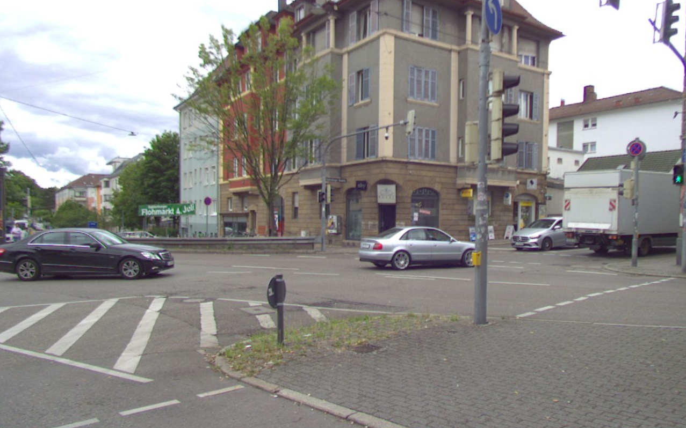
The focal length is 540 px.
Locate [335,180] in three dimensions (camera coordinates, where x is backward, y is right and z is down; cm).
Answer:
(-3223, -41, -195)

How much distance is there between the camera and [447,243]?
17531mm

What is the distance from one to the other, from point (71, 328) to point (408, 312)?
5.71 meters

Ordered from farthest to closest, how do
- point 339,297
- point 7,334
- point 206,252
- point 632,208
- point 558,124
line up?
point 558,124 → point 206,252 → point 632,208 → point 339,297 → point 7,334

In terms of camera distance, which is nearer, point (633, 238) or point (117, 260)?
point (117, 260)

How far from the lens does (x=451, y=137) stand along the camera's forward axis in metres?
31.2

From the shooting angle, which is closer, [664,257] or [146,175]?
[664,257]

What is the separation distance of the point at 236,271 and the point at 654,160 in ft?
138

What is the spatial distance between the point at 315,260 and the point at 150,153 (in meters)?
50.2

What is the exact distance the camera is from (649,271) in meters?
15.7

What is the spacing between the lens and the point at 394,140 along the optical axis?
95.2ft

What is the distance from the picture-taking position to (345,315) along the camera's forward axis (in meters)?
9.58

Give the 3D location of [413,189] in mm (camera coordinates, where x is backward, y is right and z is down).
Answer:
(-29647, 3978, -1336)

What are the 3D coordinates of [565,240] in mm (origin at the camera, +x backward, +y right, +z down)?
(-22211, 9460, 1075)

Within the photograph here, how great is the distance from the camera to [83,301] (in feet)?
40.1

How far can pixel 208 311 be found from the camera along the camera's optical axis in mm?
10284

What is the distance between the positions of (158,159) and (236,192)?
2640 cm

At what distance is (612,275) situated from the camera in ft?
49.7

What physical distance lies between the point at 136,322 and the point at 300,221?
27866 mm

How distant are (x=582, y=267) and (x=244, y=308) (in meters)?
12.9

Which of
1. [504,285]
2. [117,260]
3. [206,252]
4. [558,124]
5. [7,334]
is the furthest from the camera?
[558,124]

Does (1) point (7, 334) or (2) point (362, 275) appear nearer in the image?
(1) point (7, 334)

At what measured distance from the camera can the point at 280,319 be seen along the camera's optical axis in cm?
941
